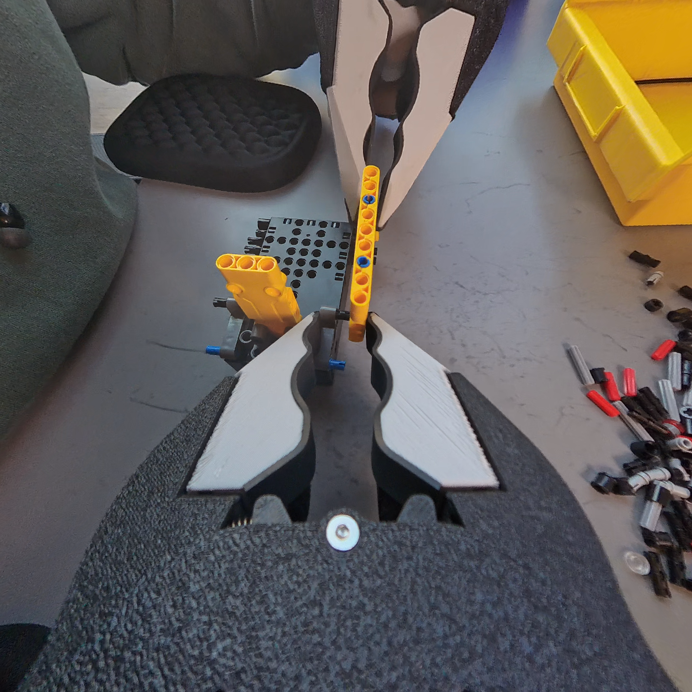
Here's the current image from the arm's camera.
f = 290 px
The point at (96, 288) lies at roughly 186 mm from the camera.
The camera is separated from the beam at (365, 243) by 124 mm.
Measured from the camera, the plate at (310, 254) is 179 mm away.
From where the picture was taken, the grey connector at (326, 318) is about 146 mm away.
Of the point at (376, 478) and the black cushion at (213, 131), the lower depth value goes to the point at (376, 478).
The point at (574, 9) sits 238 mm from the camera.
